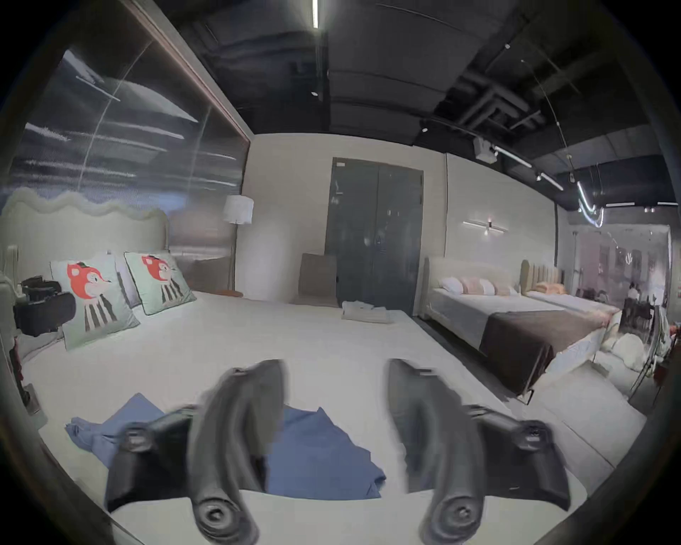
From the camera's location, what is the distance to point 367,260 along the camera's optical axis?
9.706ft

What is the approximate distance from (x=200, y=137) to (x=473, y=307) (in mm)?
3400

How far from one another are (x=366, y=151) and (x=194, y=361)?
327.6cm

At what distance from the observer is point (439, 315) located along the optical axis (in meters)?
2.411

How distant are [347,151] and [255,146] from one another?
1497mm

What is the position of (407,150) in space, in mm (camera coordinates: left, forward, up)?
(-1097, 2798, 2015)

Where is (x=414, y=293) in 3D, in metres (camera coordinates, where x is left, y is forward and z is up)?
(-1.166, 3.050, -0.321)

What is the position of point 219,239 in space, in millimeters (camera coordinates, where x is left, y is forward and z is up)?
(1604, 2347, 451)

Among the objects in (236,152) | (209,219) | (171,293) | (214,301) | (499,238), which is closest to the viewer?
(171,293)

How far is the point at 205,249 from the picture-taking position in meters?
2.064

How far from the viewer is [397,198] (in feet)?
9.443

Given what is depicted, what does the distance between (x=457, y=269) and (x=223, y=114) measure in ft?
13.047

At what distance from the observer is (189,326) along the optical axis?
747 mm

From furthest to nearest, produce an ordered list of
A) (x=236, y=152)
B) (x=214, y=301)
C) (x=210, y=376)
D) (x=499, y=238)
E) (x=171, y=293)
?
(x=499, y=238)
(x=236, y=152)
(x=214, y=301)
(x=171, y=293)
(x=210, y=376)

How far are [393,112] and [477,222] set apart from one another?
7.419ft

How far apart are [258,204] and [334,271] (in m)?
1.706

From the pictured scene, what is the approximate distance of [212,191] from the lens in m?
2.031

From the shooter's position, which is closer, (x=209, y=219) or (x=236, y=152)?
(x=209, y=219)

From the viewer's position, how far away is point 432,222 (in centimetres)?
293.2

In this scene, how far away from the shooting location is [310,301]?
1.835 meters

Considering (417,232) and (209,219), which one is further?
(417,232)

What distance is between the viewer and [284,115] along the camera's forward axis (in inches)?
103.88

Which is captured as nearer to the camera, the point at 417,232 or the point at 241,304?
the point at 241,304
